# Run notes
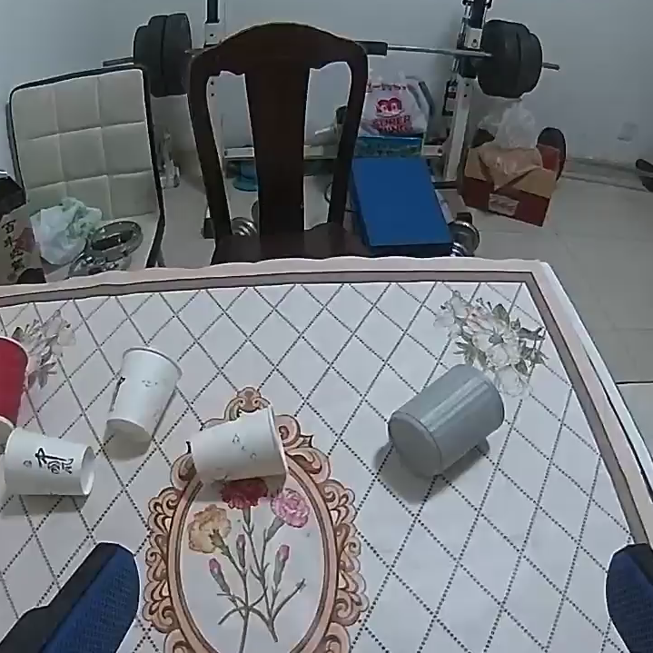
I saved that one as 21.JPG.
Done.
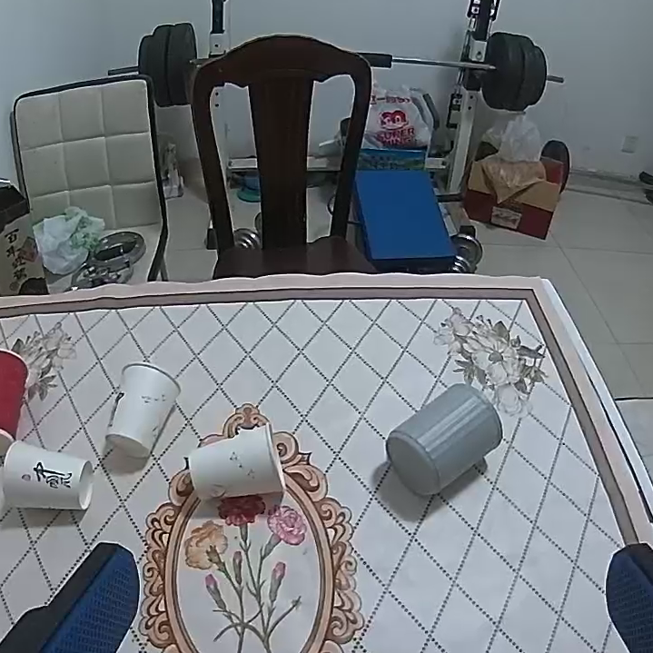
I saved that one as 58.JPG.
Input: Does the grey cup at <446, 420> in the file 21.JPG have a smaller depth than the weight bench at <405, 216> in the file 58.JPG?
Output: yes
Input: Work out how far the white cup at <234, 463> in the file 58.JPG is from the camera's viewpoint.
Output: 20.7 in
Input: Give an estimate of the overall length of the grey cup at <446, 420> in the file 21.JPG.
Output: 4.8 in
